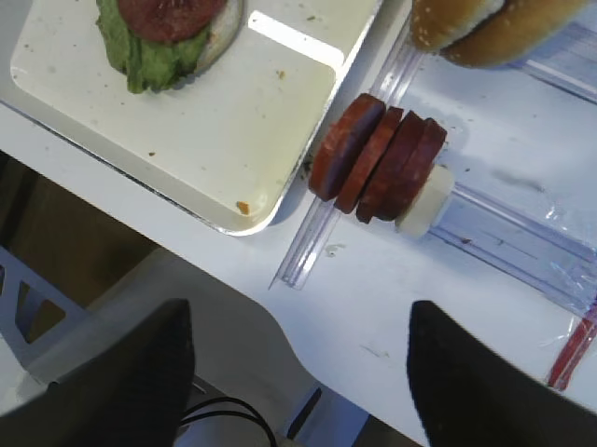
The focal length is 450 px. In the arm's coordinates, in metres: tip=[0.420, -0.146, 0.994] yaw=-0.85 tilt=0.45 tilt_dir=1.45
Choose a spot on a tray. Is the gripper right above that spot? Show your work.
Tray: at (216, 143)
Going straight down, the gripper lands at: (383, 247)
Offset right in the picture ≈ -0.114 m
Offset up in the picture ≈ 0.068 m
Picture right, in the arm's axes = (cos(yaw), sin(yaw)) = (cos(-0.85), sin(-0.85)) = (0.660, -0.751)
Picture up, in the arm's axes = (-sin(yaw), cos(yaw)) = (0.751, 0.660)
Move = offset right × picture right + offset up × picture up = -0.114 × (0.660, -0.751) + 0.068 × (0.751, 0.660) = (-0.024, 0.130) m
New position = tip + move = (0.420, -0.146) + (-0.024, 0.130) = (0.396, -0.016) m
Distance to move = √((-0.024)² + 0.130²) = 0.132 m
Lined up (within 0.02 m)? 0.132 ≥ 0.02, so no
